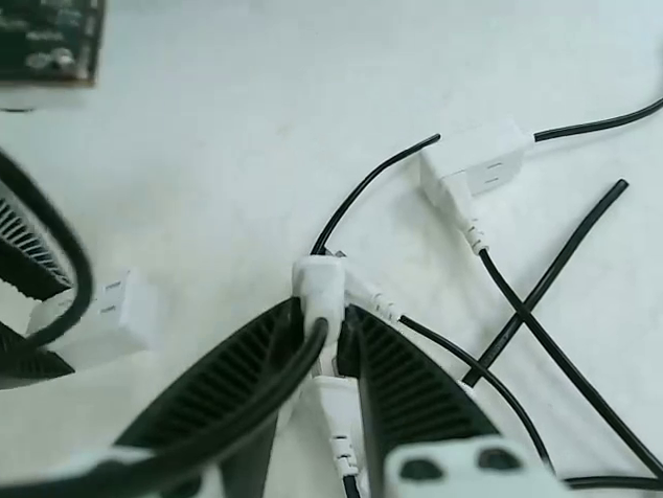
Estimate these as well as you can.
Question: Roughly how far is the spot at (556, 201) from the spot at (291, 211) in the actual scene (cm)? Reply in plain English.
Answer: Taking depth into account, the spot at (556, 201) and the spot at (291, 211) are 13.9 centimetres apart.

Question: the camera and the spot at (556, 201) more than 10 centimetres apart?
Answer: yes

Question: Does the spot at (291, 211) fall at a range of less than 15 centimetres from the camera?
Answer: no

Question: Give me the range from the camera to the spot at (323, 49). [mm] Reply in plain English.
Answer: The distance from the camera to the spot at (323, 49) is 330 millimetres.

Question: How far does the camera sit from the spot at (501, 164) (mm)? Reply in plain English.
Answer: From the lens, the spot at (501, 164) is about 228 millimetres away.

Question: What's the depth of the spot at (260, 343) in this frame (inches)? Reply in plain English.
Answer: The spot at (260, 343) appears at a camera distance of 4.4 inches.

